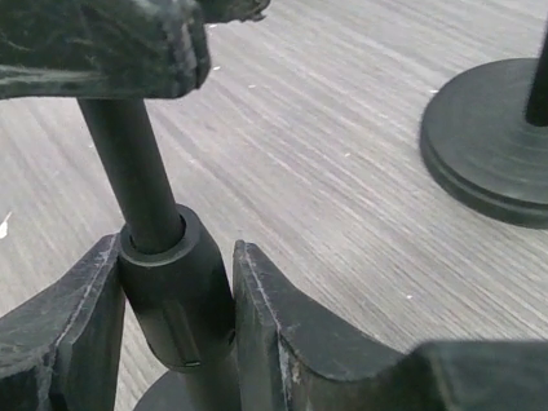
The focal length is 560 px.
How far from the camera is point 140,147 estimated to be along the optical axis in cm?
10.8

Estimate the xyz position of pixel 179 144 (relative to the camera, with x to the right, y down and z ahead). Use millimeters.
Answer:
(-63, -40, 359)

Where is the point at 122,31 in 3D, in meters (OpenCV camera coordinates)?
(-0.018, -0.021, 0.065)

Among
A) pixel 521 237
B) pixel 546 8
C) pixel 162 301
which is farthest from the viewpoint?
pixel 546 8

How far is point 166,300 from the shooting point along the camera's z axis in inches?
5.09

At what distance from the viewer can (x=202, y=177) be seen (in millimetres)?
338

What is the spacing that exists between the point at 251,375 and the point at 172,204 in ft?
0.132

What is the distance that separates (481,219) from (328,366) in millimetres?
247

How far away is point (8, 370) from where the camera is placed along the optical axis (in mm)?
59

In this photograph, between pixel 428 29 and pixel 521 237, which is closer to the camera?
pixel 521 237

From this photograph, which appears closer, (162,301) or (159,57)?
(159,57)

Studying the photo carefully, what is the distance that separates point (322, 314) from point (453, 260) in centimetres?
20.2

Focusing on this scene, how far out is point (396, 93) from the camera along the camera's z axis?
0.362 m

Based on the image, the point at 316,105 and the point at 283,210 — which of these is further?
the point at 316,105

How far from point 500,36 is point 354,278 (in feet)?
0.677

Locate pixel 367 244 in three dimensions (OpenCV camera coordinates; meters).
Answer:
(0.046, 0.020, 0.295)

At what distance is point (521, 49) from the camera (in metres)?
0.373

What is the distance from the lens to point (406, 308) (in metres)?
0.271

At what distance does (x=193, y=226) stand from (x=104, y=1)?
7.3 centimetres

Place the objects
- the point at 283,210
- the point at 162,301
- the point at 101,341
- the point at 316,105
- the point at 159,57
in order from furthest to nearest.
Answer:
the point at 316,105
the point at 283,210
the point at 162,301
the point at 101,341
the point at 159,57

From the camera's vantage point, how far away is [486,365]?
0.036 meters

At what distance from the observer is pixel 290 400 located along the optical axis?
73 millimetres

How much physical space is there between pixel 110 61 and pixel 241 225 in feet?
0.802
